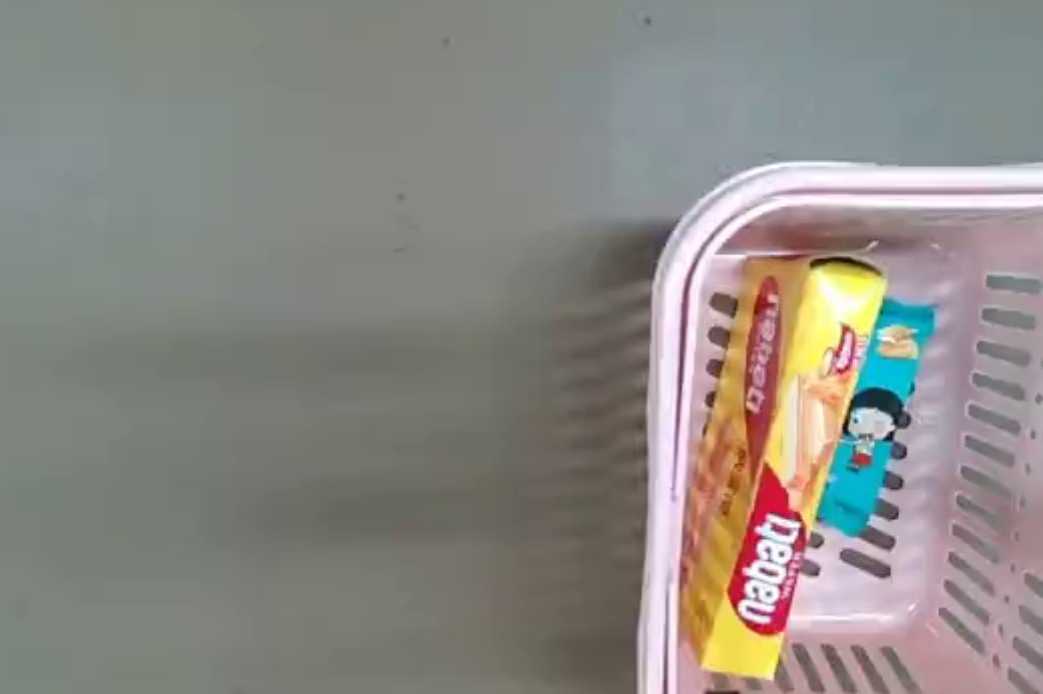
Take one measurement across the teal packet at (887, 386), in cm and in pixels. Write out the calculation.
Real size: about 12.5 cm
Endpoints: (842, 532), (912, 306)
Size in pixels = sqrt((912 - 842)^2 + (532 - 306)^2) = 237 px
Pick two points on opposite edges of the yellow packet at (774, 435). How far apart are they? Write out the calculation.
Real size: about 19.9 cm
Endpoints: (717, 671), (818, 258)
Size in pixels = sqrt((818 - 717)^2 + (671 - 258)^2) = 425 px
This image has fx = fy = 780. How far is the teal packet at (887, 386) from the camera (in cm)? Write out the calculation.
Depth = focal length * real size / size in pixels = 780 * 12.5 / 237 = 41.1 cm
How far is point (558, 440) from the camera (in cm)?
44.8
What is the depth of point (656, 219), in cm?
41.5
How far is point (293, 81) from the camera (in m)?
0.409
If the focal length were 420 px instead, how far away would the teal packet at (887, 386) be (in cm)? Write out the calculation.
Depth = focal length * real size / size in pixels = 420 * 12.5 / 237 = 22.2 cm
